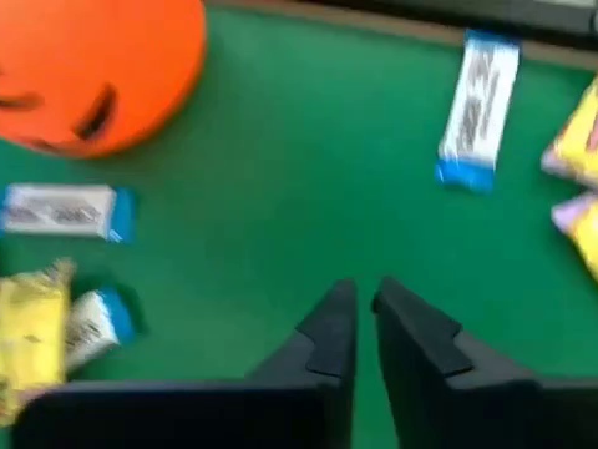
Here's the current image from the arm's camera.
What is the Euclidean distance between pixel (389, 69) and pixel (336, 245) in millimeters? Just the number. 116
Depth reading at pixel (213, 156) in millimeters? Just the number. 258
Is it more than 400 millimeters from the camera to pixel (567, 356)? No.
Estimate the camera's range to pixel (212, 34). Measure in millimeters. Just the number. 287
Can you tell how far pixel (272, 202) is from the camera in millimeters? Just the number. 240
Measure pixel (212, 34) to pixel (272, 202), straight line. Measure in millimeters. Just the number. 136
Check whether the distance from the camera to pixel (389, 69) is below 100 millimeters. No.
